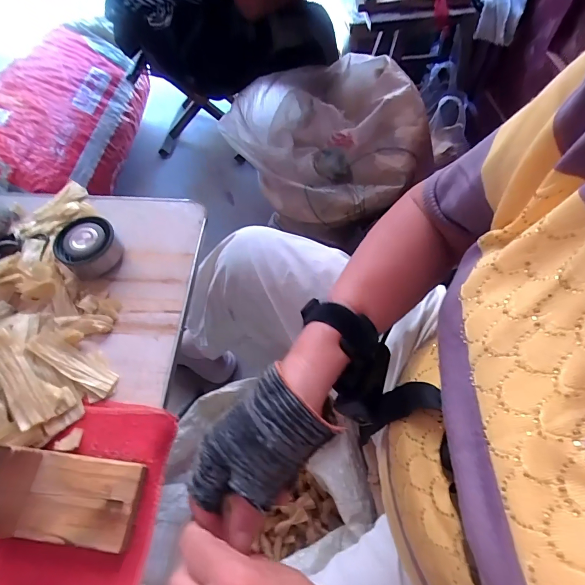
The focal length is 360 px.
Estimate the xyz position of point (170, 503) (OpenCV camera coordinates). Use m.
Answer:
(-0.159, 0.269, 0.477)

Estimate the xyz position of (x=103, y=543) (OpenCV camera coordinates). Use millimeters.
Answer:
(-144, 189, 280)

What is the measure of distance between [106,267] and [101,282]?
21 mm

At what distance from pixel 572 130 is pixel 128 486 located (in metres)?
0.387

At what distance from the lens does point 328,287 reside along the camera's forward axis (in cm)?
44.8

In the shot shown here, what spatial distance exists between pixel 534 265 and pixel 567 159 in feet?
0.184

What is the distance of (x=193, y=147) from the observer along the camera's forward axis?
1100 mm

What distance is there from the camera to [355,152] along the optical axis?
0.694 metres

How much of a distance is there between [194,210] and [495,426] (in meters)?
0.375

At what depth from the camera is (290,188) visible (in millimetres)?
722

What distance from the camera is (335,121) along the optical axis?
0.726 meters

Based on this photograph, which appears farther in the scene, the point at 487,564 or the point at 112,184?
the point at 112,184

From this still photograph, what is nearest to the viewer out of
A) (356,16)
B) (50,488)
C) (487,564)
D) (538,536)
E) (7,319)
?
(538,536)

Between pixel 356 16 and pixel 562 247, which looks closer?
pixel 562 247

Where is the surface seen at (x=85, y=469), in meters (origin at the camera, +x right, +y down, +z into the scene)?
(-0.173, 0.145, 0.302)

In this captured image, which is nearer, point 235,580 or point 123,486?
point 235,580

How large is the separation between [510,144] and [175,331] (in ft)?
1.079

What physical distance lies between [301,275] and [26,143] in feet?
2.624

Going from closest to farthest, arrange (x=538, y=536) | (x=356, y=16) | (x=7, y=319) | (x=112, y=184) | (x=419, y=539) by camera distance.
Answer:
(x=538, y=536) → (x=419, y=539) → (x=7, y=319) → (x=356, y=16) → (x=112, y=184)

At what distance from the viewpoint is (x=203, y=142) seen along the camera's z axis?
110.1cm

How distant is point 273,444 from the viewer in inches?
9.42

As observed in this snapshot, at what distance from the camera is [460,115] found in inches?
34.45

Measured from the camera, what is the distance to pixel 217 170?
1.121 meters
